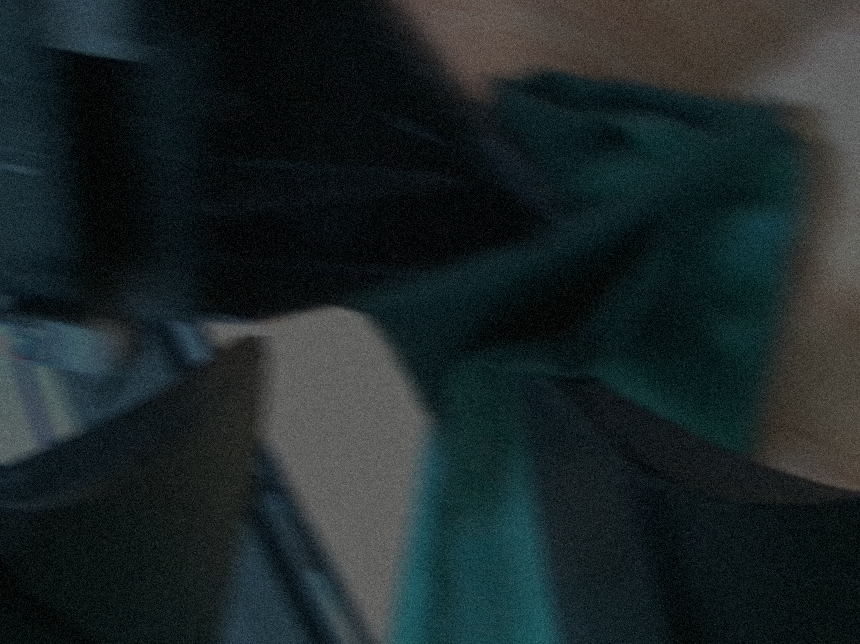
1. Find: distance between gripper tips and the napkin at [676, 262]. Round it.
7 centimeters.
